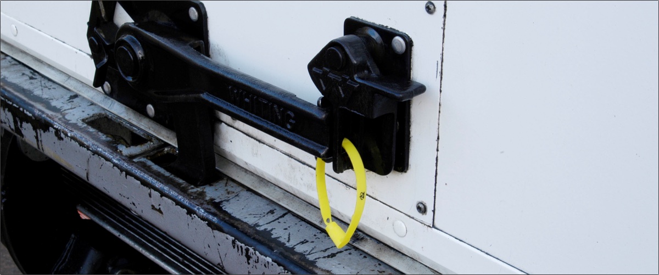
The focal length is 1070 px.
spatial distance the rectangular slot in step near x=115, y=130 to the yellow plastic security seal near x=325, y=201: 39 cm.
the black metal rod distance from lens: 110 cm.
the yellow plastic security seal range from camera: 107 cm.
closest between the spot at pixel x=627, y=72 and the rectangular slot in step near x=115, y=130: The spot at pixel x=627, y=72.
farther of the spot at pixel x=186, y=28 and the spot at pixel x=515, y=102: The spot at pixel x=186, y=28.
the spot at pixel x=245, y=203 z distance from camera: 117 cm.
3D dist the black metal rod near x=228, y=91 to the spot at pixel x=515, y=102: 34 cm.
